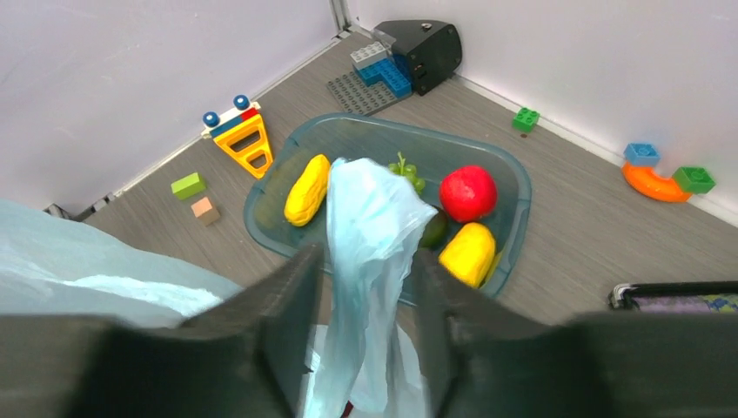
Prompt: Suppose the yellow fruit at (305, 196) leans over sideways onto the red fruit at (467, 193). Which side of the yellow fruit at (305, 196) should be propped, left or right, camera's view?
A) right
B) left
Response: A

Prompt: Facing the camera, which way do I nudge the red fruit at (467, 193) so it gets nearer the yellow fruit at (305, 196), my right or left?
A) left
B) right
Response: B

